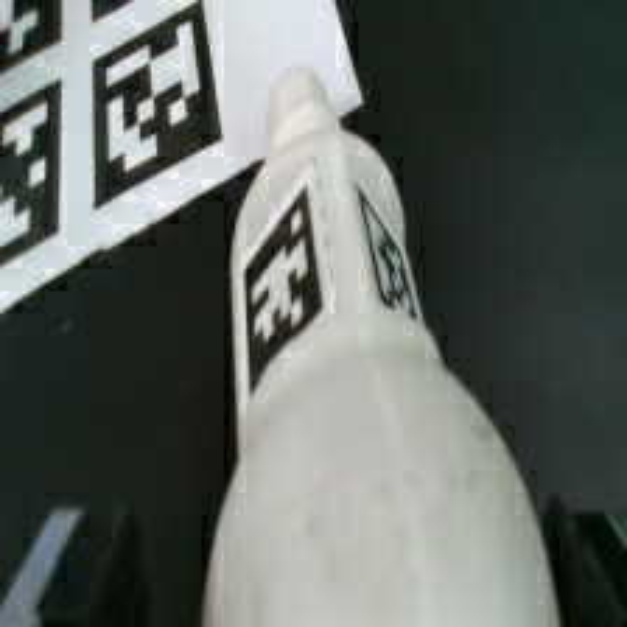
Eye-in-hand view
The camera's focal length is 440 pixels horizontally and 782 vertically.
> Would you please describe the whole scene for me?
A smooth, off-white object with a rounded body and a narrower tip fills the middle of the view, with black-and-white square markers on its sides. A white sheet printed with similar markers lies at the upper left on a dark surface. Blurry dark parts, probably of the gripper, show at the lower corners.
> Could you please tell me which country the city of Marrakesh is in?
Morocco
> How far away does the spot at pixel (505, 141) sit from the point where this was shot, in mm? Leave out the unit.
144
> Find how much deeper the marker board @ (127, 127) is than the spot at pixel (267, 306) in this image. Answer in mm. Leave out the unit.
94
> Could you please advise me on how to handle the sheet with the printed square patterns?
Hold it by its plain edges and keep it flat, so the printed patterns aren't creased or smudged.
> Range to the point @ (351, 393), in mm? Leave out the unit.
68
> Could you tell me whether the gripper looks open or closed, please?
The gripper looks open, as the dark parts at the two lower corners are well apart.
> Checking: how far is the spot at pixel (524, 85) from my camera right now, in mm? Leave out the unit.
149
